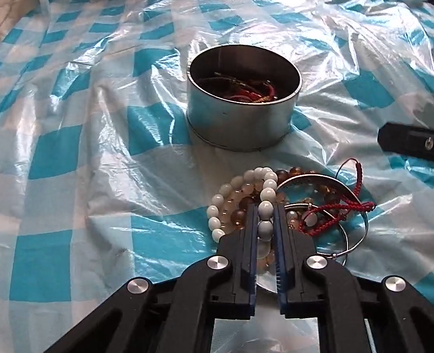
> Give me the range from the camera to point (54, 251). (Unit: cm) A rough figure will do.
15 centimeters
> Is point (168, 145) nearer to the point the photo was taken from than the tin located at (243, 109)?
no
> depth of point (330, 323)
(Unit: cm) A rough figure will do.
5 centimeters
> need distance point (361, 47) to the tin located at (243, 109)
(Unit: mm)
217 millimeters
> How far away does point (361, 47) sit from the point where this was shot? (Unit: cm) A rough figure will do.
26 centimeters
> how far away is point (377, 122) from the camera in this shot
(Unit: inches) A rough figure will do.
8 inches
